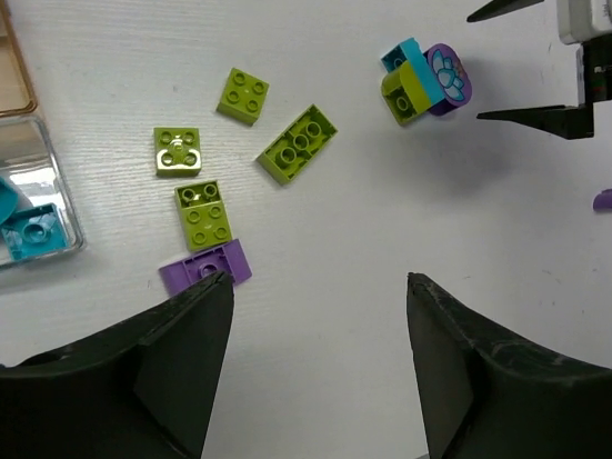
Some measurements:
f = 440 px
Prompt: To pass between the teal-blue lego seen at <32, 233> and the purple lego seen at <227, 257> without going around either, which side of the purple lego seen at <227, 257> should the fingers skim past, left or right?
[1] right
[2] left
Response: 2

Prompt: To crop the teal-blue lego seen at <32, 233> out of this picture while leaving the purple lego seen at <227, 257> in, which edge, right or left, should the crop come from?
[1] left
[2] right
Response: 1

